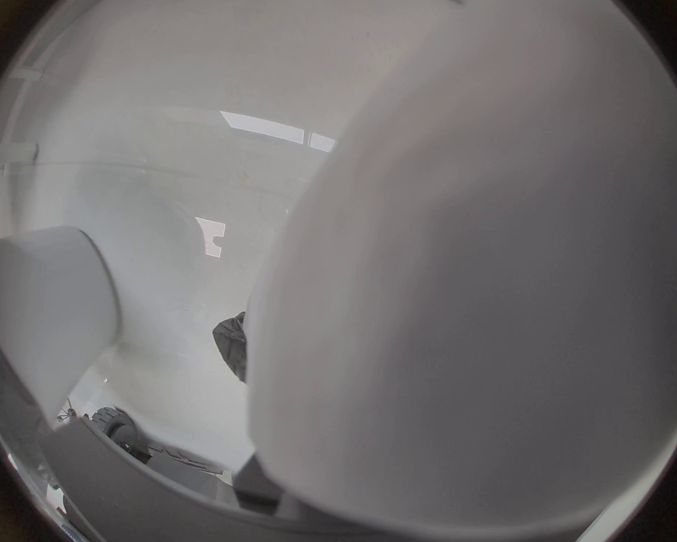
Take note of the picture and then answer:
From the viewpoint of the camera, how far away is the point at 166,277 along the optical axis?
0.764ft

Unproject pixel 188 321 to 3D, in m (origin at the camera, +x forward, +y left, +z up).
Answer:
(0.248, 0.236, -0.080)

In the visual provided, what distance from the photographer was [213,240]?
239 mm

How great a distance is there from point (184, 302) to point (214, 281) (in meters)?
0.063

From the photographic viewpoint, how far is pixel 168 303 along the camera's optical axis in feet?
0.784

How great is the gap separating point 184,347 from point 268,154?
0.334m

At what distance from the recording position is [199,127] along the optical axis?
0.604ft

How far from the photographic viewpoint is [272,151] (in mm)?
226

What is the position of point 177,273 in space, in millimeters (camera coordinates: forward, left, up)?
(233, 243, -4)

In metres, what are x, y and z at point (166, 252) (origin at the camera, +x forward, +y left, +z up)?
(0.225, 0.260, 0.027)

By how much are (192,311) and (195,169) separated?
20.9 centimetres

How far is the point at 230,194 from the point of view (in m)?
0.226

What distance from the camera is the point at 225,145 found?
0.205m

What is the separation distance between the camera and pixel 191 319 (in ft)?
0.816

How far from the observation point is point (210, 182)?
21.4cm
